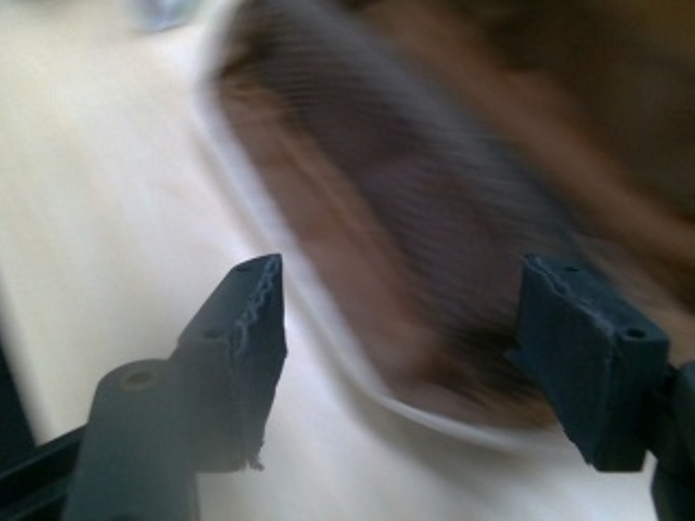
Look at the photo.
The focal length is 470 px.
The depth of the spot at (33, 337) is 6.4 inches.
The depth of the spot at (626, 446) is 2.8 inches.
The depth of the spot at (190, 24) is 10.9 inches.
